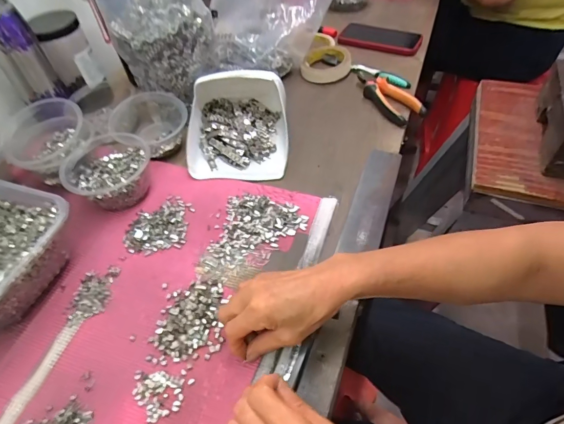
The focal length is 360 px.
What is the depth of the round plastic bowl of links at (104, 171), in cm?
52.0
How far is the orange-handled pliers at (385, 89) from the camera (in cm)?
64.3
